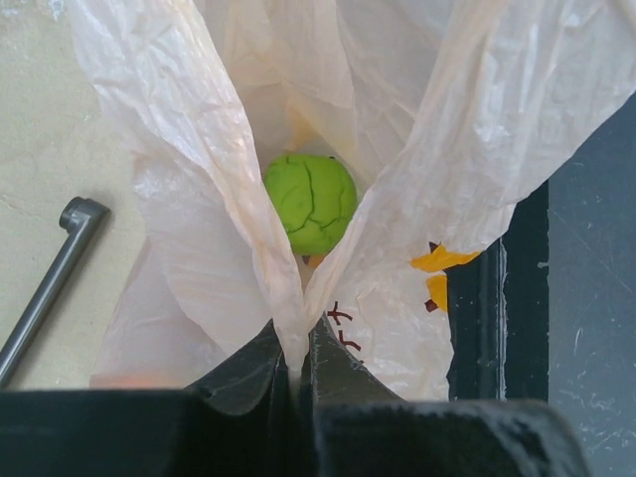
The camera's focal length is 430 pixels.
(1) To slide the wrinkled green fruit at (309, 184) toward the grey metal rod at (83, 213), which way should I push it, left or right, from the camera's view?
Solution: left
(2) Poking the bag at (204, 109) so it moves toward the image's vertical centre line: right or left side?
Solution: left
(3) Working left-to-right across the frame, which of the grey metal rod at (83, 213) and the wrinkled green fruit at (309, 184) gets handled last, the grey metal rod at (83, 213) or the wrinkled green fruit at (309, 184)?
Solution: the wrinkled green fruit
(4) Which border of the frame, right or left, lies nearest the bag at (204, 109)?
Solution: left
